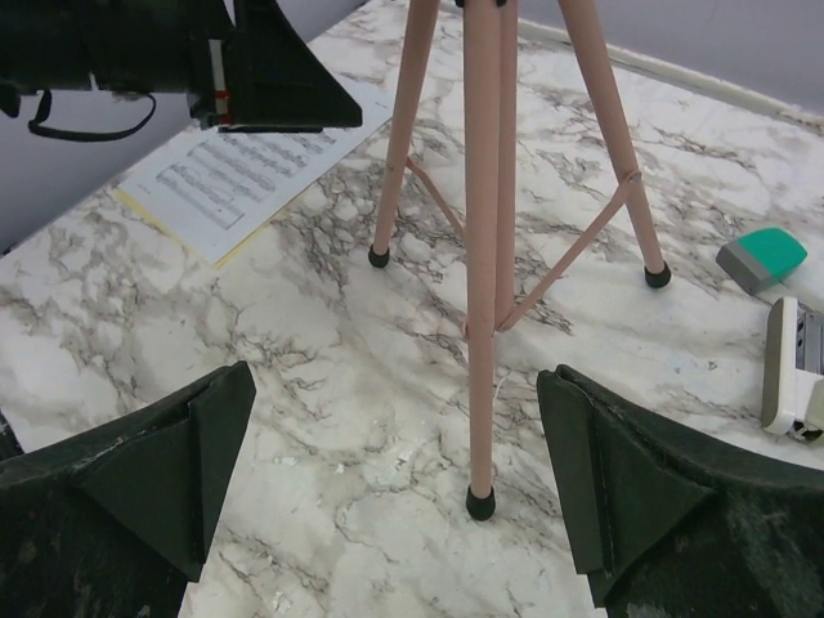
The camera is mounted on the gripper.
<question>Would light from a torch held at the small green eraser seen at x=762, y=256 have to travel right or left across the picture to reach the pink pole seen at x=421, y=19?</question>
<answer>left</answer>
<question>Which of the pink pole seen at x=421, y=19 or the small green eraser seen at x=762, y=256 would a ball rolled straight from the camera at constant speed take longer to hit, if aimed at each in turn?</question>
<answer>the small green eraser</answer>
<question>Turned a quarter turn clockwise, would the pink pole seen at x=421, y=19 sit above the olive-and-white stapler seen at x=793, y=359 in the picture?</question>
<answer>yes</answer>
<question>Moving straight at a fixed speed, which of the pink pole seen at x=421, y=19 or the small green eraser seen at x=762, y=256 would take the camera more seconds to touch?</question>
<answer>the small green eraser</answer>
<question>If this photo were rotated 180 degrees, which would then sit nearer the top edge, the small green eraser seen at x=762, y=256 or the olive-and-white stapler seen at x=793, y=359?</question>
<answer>the olive-and-white stapler</answer>
